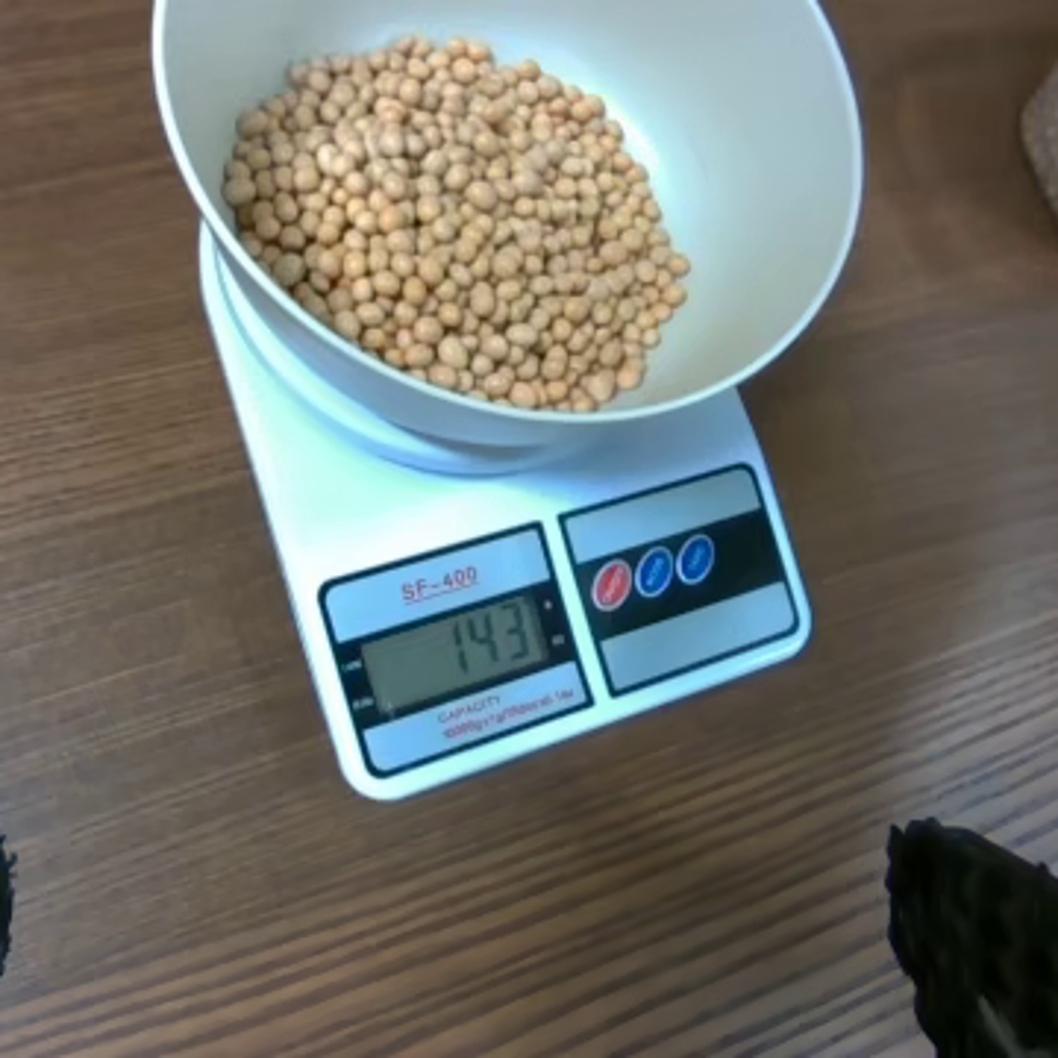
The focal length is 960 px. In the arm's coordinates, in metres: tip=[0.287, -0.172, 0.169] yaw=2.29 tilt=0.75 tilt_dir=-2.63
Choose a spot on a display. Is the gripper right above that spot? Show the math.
Display: pixel (433, 659)
Where the gripper would land: (339, 823)
Offset right in the picture ≈ 0.022 m
Offset up in the picture ≈ 0.045 m
Picture right, in the arm's axes = (cos(yaw), sin(yaw)) = (cos(2.29), sin(2.29)) = (-0.659, 0.752)
Picture up, in the arm's axes = (-sin(yaw), cos(yaw)) = (-0.752, -0.659)
Move = offset right × picture right + offset up × picture up = 0.022 × (-0.659, 0.752) + 0.045 × (-0.752, -0.659) = (-0.048, -0.013) m
Goal = tip + move = (0.287, -0.172) + (-0.048, -0.013) = (0.239, -0.185) m
Distance to move = √((-0.048)² + (-0.013)²) = 0.050 m
Lined up (within 0.02 m)? 0.050 ≥ 0.02, so no
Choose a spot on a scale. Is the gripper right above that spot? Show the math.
Scale: pixel (539, 589)
Where the gripper would land: (339, 823)
Offset right in the picture ≈ 0.052 m
Offset up in the picture ≈ 0.066 m
Picture right, in the arm's axes = (cos(yaw), sin(yaw)) = (cos(2.29), sin(2.29)) = (-0.659, 0.752)
Picture up, in the arm's axes = (-sin(yaw), cos(yaw)) = (-0.752, -0.659)
Move = offset right × picture right + offset up × picture up = 0.052 × (-0.659, 0.752) + 0.066 × (-0.752, -0.659) = (-0.084, -0.004) m
Goal = tip + move = (0.287, -0.172) + (-0.084, -0.004) = (0.203, -0.176) m
Distance to move = √((-0.084)² + (-0.004)²) = 0.084 m
Lined up (within 0.02 m)? 0.084 ≥ 0.02, so no
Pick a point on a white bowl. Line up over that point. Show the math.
White bowl: pixel (715, 74)
Where the gripper would land: (339, 823)
Offset right in the picture ≈ 0.089 m
Offset up in the picture ≈ 0.204 m
Picture right, in the arm's axes = (cos(yaw), sin(yaw)) = (cos(2.29), sin(2.29)) = (-0.659, 0.752)
Picture up, in the arm's axes = (-sin(yaw), cos(yaw)) = (-0.752, -0.659)
Move = offset right × picture right + offset up × picture up = 0.089 × (-0.659, 0.752) + 0.204 × (-0.752, -0.659) = (-0.212, -0.068) m
Goal = tip + move = (0.287, -0.172) + (-0.212, -0.068) = (0.075, -0.240) m
Distance to move = √((-0.212)² + (-0.068)²) = 0.223 m
Lined up before the move (within 0.02 m)? 0.223 ≥ 0.02, so no
